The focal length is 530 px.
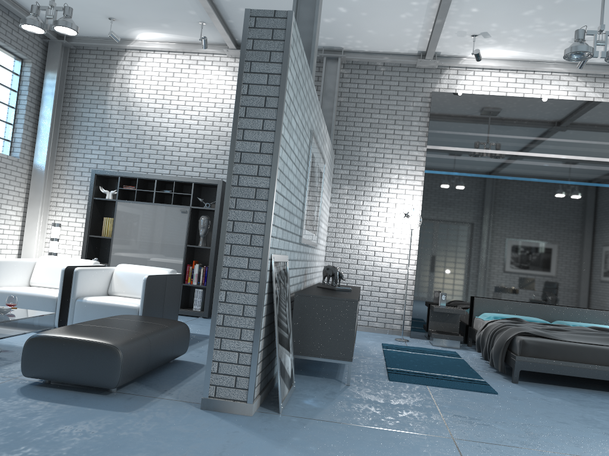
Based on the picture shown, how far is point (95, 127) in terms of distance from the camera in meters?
8.22

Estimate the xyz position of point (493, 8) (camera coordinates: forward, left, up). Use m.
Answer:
(5.98, -2.14, 2.50)

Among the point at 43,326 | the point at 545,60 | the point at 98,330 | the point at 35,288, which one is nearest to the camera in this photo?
the point at 98,330

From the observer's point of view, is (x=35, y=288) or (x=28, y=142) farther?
(x=28, y=142)

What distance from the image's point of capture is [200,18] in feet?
23.0

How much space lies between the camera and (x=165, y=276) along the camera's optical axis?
532 cm

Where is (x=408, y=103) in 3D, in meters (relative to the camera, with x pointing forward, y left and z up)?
(7.67, -1.52, 1.81)

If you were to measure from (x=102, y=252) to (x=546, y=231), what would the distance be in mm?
6346

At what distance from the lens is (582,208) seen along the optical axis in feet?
23.5

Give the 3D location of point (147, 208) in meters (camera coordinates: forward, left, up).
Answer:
(7.41, 2.20, 0.27)

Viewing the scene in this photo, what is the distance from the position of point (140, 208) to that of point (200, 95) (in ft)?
6.51

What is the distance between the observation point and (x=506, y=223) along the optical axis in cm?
726

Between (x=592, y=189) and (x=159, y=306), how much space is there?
584 cm

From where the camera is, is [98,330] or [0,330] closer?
[98,330]

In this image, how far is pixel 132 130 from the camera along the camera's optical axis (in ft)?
26.7

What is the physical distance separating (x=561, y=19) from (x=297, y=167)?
4108 mm

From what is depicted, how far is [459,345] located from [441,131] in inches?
116

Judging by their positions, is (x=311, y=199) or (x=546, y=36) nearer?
(x=311, y=199)

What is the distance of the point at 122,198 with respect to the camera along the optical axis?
300 inches

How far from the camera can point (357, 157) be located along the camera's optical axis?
7.71m

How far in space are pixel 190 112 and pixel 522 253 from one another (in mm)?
5237

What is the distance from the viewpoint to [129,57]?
27.0 feet

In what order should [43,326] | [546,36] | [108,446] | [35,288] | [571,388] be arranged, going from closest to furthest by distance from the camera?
[108,446] → [43,326] → [571,388] → [35,288] → [546,36]
